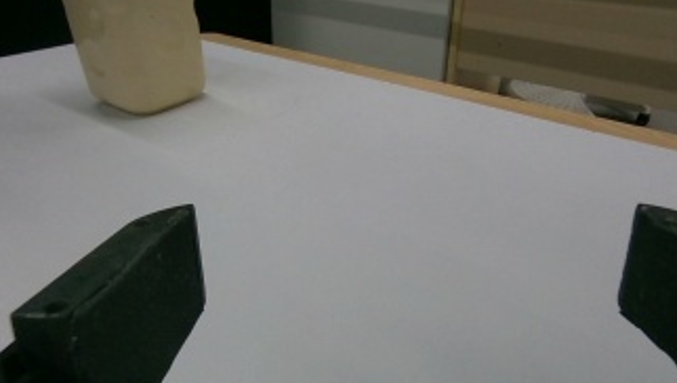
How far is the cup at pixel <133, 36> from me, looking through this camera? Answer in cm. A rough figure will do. About 37 cm.
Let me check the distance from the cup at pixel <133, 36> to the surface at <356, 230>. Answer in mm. They're about 247 mm apart.
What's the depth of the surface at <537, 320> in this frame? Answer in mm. Looks like 199 mm.
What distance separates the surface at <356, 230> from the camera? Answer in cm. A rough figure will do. It's roughly 26 cm from the lens.
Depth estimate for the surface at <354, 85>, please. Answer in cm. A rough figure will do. Around 47 cm.
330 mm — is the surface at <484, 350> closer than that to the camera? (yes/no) Yes.
